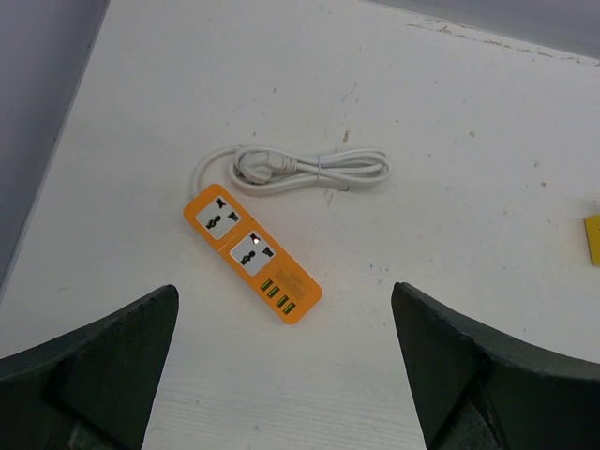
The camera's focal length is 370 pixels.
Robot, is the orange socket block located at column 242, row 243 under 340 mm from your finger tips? Yes.
